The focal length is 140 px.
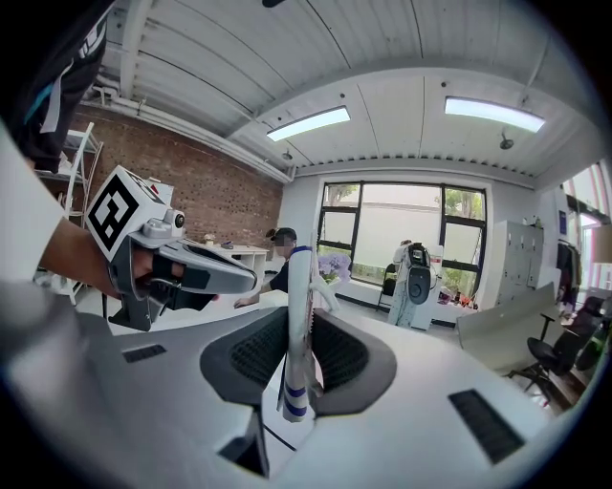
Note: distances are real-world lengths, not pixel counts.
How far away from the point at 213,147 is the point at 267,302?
9.282 feet

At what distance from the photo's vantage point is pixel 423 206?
2300mm

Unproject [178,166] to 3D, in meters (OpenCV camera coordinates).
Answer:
(-2.026, -1.178, 1.781)

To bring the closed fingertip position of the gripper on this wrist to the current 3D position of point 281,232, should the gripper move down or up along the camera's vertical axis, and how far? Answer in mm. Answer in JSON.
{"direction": "up", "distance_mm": 104}

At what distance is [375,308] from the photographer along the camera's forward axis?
2368mm

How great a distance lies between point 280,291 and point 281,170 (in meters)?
3.691

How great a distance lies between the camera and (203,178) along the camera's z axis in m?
2.176

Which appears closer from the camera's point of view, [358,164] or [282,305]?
[282,305]

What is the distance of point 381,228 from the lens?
2.750m

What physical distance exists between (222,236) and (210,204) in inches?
25.84

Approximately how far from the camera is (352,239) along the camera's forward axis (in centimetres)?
303.3

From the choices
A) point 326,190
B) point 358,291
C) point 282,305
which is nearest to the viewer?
point 282,305

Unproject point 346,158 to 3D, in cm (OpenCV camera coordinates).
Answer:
(91.8, -167.5, 270.7)

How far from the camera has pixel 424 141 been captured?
1585mm

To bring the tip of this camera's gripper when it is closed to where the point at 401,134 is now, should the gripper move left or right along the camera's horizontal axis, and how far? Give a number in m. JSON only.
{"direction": "right", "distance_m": 1.481}

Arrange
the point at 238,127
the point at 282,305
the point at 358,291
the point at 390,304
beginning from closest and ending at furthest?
the point at 282,305 < the point at 238,127 < the point at 390,304 < the point at 358,291

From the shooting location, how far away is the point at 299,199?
140.62 inches

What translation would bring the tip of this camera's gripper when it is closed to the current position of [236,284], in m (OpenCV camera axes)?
(-0.063, -0.004, 0.036)

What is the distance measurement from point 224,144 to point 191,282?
9.250 feet

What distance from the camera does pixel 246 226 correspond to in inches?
122.78

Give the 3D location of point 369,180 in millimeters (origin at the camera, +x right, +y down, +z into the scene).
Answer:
(1459, -1276, 2852)

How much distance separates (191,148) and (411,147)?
12.177 feet

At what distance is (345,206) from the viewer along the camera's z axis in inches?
125.31

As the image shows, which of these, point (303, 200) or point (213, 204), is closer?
point (213, 204)

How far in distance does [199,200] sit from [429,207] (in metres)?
4.273

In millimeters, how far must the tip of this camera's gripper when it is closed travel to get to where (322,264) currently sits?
330

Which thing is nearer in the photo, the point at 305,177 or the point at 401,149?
the point at 401,149
